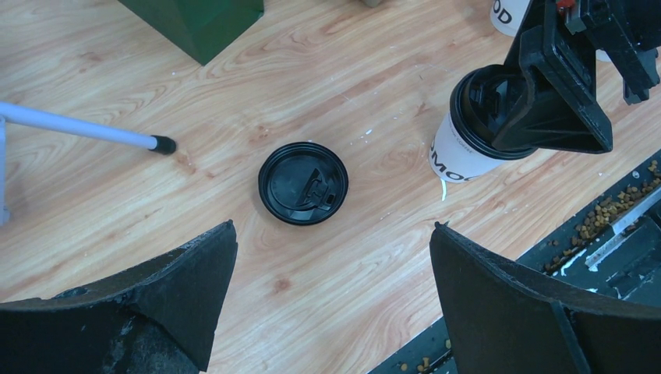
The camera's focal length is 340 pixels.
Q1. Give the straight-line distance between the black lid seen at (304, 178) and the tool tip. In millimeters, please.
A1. The gap is 216 millimeters.

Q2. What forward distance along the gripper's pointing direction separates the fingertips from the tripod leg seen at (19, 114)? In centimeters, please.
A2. Around 10.5 centimeters to go.

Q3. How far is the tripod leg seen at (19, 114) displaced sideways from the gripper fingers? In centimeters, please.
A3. It's 21.9 centimeters left.

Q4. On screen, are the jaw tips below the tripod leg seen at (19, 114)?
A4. Yes.

